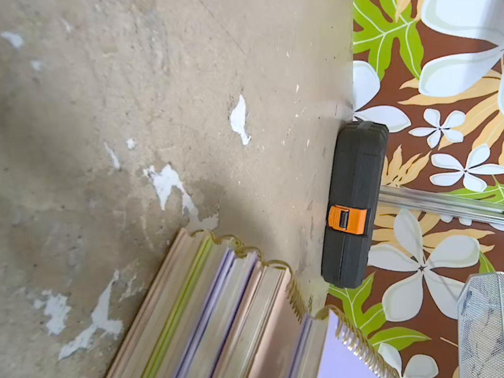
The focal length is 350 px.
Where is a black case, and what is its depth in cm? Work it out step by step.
Position in the image: (362, 138)
Edge pixels: (338, 286), (365, 121)
Size in the image = √((365 − 338)² + (286 − 121)²) = 167 px
Real size ≈ 24.5 cm
Depth = focal length × real size ÷ size in the image = 350 × 24.5 ÷ 167 = 51.3 cm
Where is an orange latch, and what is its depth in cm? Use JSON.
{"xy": [345, 219], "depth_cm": 52.0}
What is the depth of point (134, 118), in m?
0.126
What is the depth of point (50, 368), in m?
0.111
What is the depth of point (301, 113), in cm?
32.0
